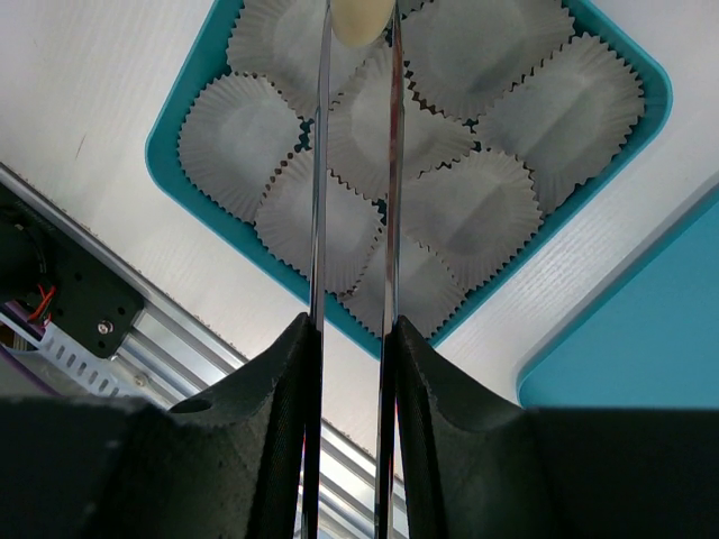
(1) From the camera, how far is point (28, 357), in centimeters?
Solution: It's 37.0 cm away.
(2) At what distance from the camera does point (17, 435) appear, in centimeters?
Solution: Approximately 3.3 cm.
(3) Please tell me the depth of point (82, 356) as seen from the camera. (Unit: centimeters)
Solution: 35.9 cm.
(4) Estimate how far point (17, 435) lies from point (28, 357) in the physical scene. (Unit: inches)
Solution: They're about 16.9 in apart.
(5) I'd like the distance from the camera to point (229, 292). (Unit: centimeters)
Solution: Somewhere near 31.0 cm.
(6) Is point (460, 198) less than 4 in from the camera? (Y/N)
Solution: N.
